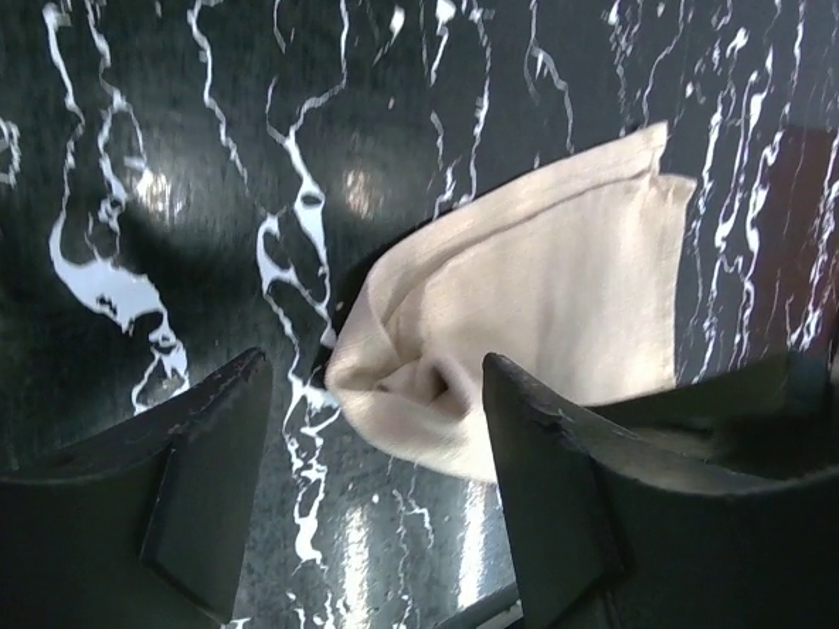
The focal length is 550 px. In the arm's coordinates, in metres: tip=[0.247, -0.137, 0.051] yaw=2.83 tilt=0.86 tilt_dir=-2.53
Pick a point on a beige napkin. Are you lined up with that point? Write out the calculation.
Beige napkin: at (550, 274)
Where the gripper would land if it went straight down: (303, 327)
Gap right in the image ≈ 0.125 m
Gap up in the image ≈ 0.007 m
Image right, in the arm's axes = (cos(yaw), sin(yaw)) = (cos(2.83), sin(2.83)) = (-0.952, 0.307)
Image up, in the arm's axes = (-sin(yaw), cos(yaw)) = (-0.307, -0.952)
Move = gap right · image right + gap up · image up = 0.125 · (-0.952, 0.307) + 0.007 · (-0.307, -0.952) = (-0.121, 0.032) m
Goal = tip + move = (0.247, -0.137) + (-0.121, 0.032) = (0.126, -0.105) m
Length of the move = √((-0.121)² + 0.032²) = 0.125 m
Lined up (within 0.02 m)? 0.125 ≥ 0.02, so no
